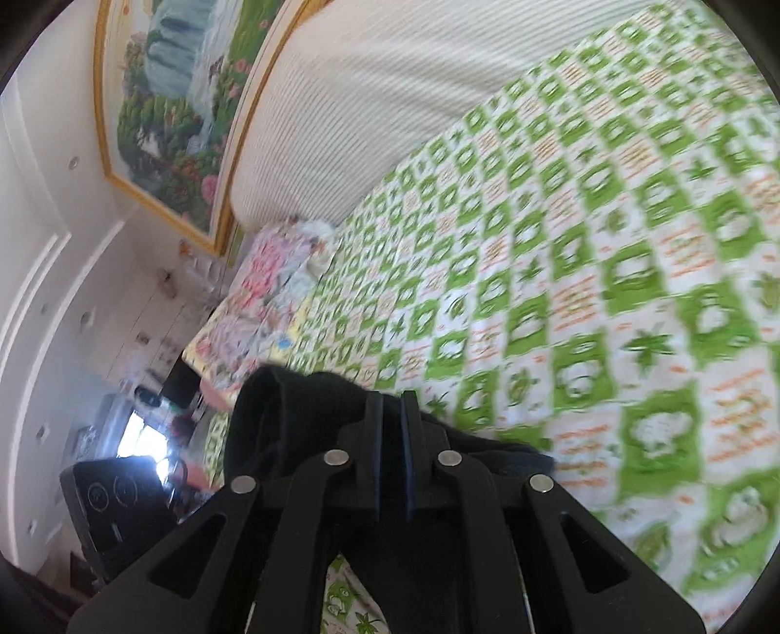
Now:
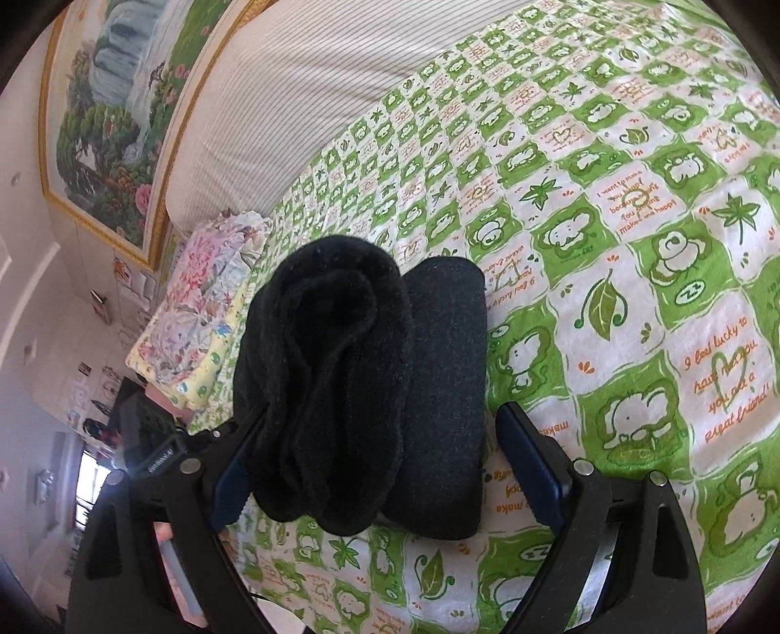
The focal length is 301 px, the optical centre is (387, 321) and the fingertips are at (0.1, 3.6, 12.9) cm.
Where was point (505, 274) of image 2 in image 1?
[580, 453]
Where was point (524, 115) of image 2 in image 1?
[639, 191]
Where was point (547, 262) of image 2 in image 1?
[625, 464]
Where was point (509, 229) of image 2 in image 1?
[600, 389]
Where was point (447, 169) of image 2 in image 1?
[540, 239]
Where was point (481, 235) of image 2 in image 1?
[568, 377]
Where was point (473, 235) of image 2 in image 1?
[559, 371]
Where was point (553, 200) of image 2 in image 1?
[660, 371]
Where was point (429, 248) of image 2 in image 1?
[508, 355]
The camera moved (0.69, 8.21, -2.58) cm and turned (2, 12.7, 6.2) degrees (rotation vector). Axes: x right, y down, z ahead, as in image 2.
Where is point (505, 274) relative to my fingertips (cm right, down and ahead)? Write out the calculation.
In image 1: (580, 453)
Lens distortion: too large to triangulate
Depth by eye ≈ 15.0 cm
Right of the camera ≈ 6.3 cm
Down from the camera ≈ -2.5 cm
From the fingertips = (right, down, depth) - fingertips = (6.3, -2.5, 15.0) - (0.1, 3.6, 12.9) = (6.2, -6.1, 2.1) cm
Is that point where the fingertips would close? no
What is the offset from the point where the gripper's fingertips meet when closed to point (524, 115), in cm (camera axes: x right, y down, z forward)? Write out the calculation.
In image 1: (639, 191)
Lens distortion: too large to triangulate
Depth by eye ≈ 19.9 cm
Right of the camera ≈ 12.2 cm
Down from the camera ≈ -18.3 cm
From the fingertips = (right, down, depth) - fingertips = (12.2, -18.3, 19.9) - (0.1, 3.6, 12.9) = (12.1, -21.9, 7.0) cm
Is that point where the fingertips would close? no
